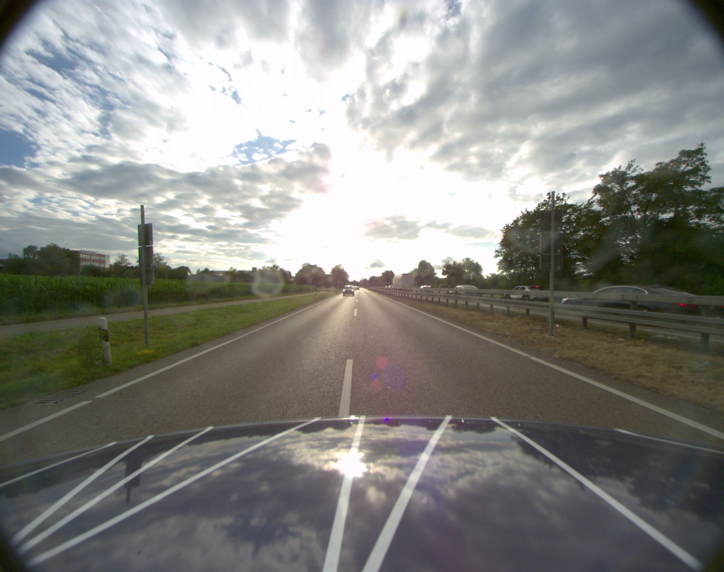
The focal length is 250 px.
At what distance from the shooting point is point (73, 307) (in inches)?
486

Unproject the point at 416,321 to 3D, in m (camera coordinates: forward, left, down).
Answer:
(11.18, -2.33, 1.44)

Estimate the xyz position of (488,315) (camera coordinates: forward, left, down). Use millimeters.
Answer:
(12941, -6367, 1347)

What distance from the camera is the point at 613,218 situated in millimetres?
18956

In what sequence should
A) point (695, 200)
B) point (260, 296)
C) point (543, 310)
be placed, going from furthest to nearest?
point (260, 296) → point (695, 200) → point (543, 310)

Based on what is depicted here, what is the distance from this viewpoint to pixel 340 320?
12.5m

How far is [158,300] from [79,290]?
5146 mm

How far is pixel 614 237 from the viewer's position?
1766 centimetres

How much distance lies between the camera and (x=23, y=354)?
637cm

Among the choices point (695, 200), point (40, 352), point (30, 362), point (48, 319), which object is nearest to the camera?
point (30, 362)

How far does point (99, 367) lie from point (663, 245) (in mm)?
26656

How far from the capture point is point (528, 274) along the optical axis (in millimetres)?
29847

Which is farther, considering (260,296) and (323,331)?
(260,296)

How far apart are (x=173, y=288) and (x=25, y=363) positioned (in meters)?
14.3

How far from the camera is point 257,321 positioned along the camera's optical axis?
12319 mm

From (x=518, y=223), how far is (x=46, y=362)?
34602mm

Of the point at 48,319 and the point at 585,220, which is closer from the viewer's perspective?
the point at 48,319

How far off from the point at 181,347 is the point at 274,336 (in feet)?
8.41

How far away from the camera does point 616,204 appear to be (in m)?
17.3

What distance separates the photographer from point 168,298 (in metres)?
18.2

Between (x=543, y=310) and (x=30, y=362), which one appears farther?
(x=543, y=310)

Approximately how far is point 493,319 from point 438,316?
2475 millimetres

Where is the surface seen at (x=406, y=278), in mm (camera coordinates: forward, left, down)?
(53441, -8975, -2137)
